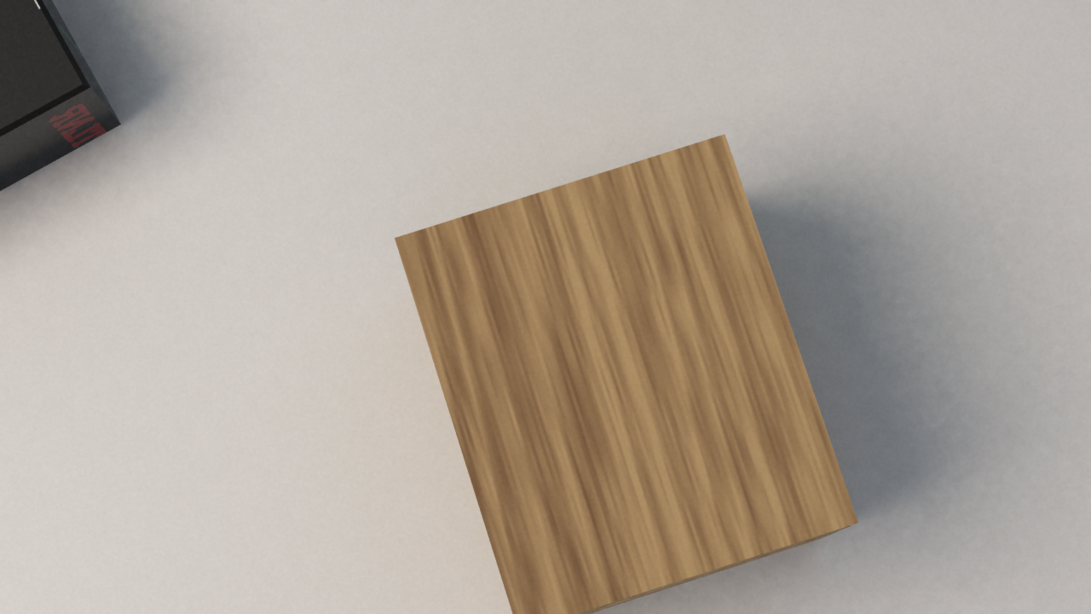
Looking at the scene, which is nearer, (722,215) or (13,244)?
(722,215)

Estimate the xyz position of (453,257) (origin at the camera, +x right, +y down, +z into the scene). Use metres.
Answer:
(-0.013, -0.007, 0.304)

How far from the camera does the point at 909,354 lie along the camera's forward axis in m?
0.347

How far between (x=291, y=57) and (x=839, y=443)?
0.113 meters

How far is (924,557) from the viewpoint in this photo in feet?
1.121

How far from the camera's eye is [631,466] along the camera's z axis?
0.299m

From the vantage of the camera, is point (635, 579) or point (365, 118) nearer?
point (635, 579)

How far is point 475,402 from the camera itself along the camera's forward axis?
0.987 feet

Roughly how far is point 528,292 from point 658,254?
20 mm

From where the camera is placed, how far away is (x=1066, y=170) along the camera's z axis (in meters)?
0.352

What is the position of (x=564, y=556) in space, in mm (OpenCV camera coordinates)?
(3, 35, 297)

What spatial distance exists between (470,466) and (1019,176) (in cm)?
11.4

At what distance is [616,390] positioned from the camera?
30.1cm

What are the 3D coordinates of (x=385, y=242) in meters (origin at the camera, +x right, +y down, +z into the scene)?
(-0.027, -0.011, 0.351)

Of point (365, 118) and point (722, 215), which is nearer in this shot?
point (722, 215)

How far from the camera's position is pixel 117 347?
1.142 feet

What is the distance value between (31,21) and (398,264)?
7.1 cm

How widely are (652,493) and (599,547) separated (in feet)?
0.036

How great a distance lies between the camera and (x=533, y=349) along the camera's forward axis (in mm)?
302

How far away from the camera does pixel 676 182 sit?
1.004 ft

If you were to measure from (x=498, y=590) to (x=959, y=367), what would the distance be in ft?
0.278
